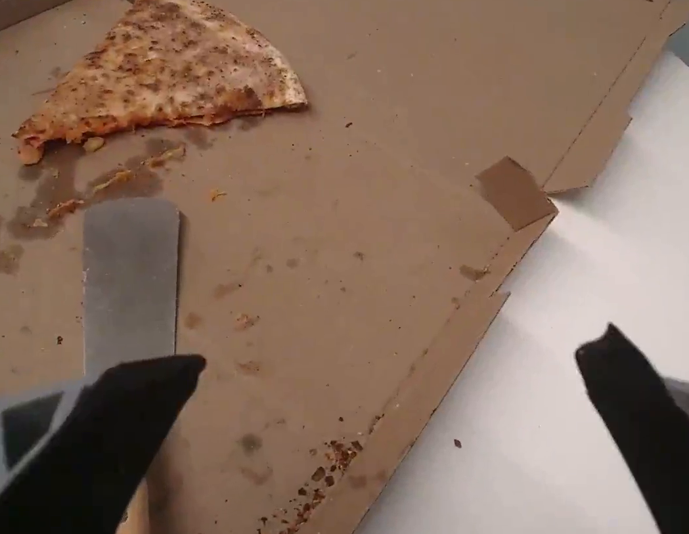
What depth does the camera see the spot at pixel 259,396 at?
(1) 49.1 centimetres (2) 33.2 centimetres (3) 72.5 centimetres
2
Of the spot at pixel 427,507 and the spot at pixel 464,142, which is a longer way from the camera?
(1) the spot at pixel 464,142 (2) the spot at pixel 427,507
1
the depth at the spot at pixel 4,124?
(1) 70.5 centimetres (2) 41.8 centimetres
2
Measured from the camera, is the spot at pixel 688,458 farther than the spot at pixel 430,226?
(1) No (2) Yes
1
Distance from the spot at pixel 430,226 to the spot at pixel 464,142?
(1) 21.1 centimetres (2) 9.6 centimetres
2
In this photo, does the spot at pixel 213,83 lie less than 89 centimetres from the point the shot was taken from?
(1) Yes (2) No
1
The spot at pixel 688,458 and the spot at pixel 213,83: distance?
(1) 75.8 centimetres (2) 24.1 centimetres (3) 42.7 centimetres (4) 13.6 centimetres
3
